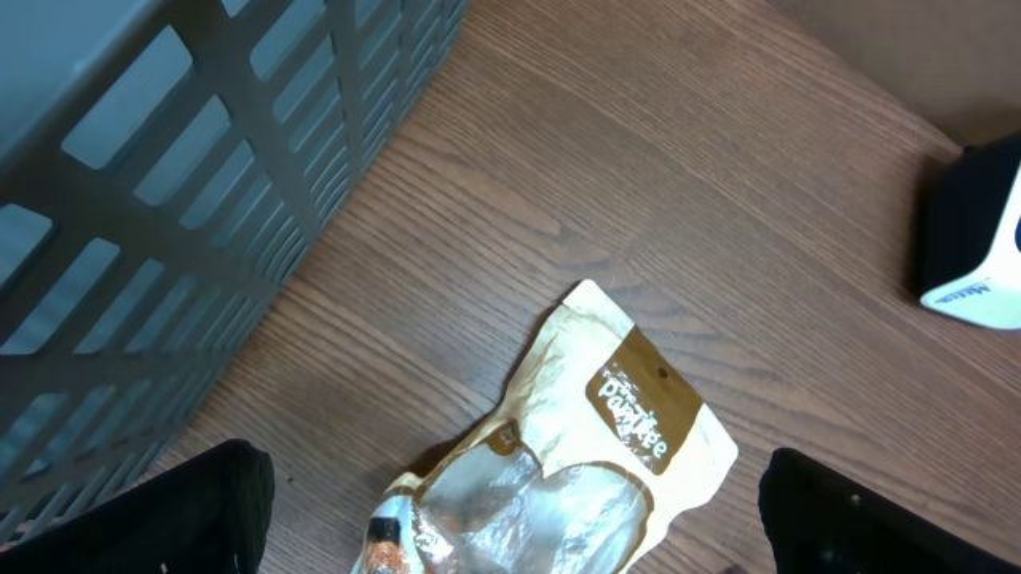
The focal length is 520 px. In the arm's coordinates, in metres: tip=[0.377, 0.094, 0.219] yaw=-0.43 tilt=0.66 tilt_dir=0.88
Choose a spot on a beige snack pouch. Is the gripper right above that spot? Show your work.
Beige snack pouch: pixel (600, 452)
Where the gripper would land: (434, 407)
Offset right in the image: about 0.093 m
Offset up in the image: about -0.022 m
Image right, in the arm's axes = (cos(yaw), sin(yaw)) = (cos(-0.43), sin(-0.43)) = (0.909, -0.417)
Image up, in the arm's axes = (-sin(yaw), cos(yaw)) = (0.417, 0.909)
Move = offset right * image right + offset up * image up = 0.093 * (0.909, -0.417) + (-0.022) * (0.417, 0.909) = (0.075, -0.059) m
Target = tip + move = (0.377, 0.094) + (0.075, -0.059) = (0.452, 0.035) m
Length of the move = sqrt(0.075^2 + (-0.059)^2) = 0.095 m
Lined up (within 0.02 m)? 0.095 >= 0.02, so no
